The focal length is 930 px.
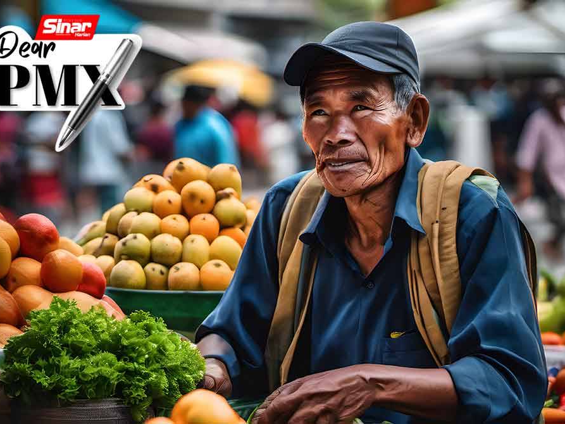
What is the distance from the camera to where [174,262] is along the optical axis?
3615mm

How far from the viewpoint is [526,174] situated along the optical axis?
13086mm

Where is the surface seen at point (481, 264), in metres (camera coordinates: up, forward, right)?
(-0.14, 2.53, 0.54)

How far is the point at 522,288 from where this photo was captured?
251 cm

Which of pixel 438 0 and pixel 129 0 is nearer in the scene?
pixel 129 0

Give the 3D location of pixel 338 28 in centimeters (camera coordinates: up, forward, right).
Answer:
(54, 273, 17)

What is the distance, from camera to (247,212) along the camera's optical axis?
3841 millimetres

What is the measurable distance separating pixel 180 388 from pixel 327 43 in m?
1.04

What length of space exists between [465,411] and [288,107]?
30.3m

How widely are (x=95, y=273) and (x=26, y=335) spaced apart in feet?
2.16

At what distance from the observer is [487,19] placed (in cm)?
1268

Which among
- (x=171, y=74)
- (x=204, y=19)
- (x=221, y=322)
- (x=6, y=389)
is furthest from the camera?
(x=204, y=19)

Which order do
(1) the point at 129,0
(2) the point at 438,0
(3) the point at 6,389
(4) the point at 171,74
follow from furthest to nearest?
(2) the point at 438,0
(4) the point at 171,74
(1) the point at 129,0
(3) the point at 6,389

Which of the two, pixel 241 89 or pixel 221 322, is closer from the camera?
pixel 221 322

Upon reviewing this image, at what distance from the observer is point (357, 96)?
262 cm

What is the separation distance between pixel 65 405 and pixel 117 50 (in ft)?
4.11

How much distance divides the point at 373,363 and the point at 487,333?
0.39 metres

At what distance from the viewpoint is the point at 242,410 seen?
9.38 feet

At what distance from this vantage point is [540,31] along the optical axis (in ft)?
44.7

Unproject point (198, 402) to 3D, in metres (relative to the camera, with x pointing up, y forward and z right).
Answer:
(-0.46, 2.27, -0.21)

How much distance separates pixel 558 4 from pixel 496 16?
177 cm

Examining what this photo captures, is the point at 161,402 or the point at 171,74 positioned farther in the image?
the point at 171,74

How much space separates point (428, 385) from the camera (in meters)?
2.39
